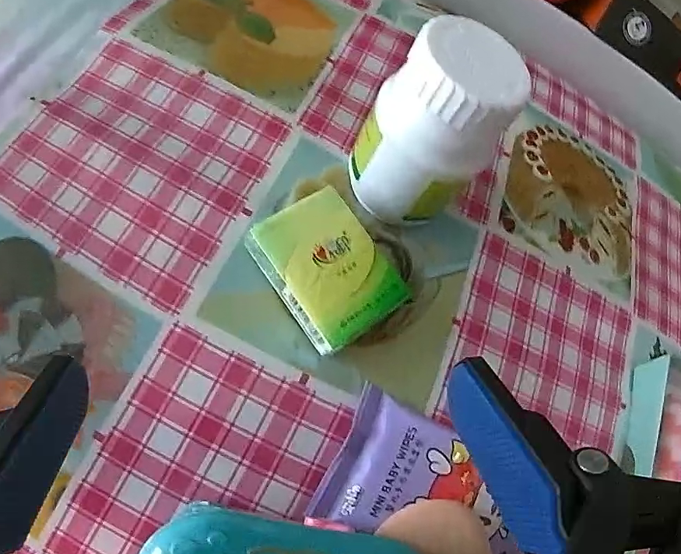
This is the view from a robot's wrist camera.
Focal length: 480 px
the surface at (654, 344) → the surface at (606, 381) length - 5.9 centimeters
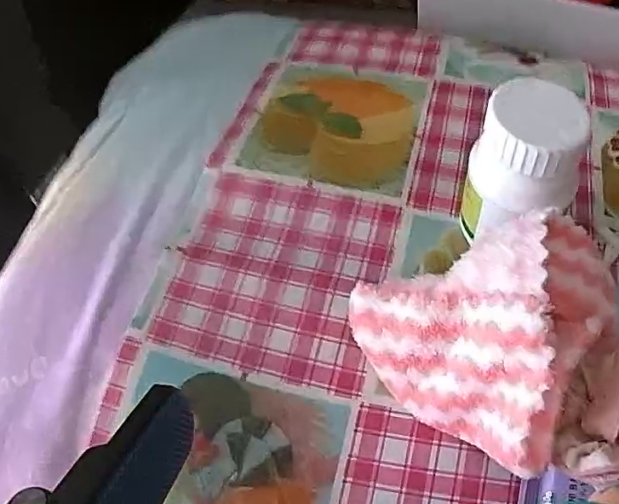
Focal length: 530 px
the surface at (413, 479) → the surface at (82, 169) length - 30.7 centimeters
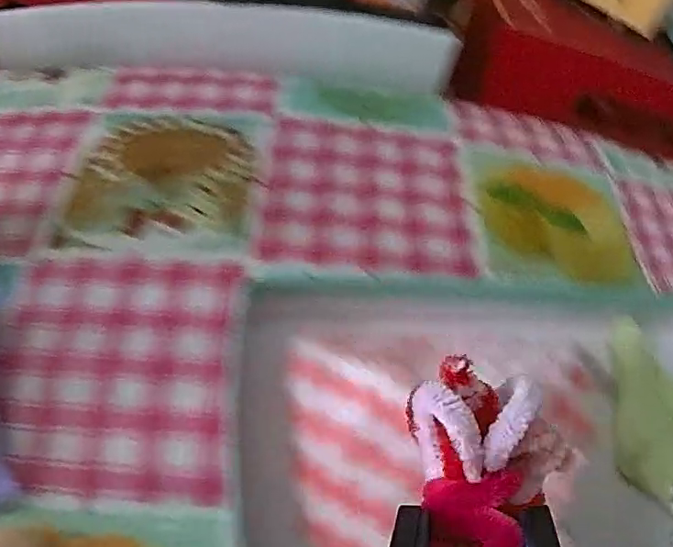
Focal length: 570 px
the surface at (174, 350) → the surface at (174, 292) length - 3.2 centimeters
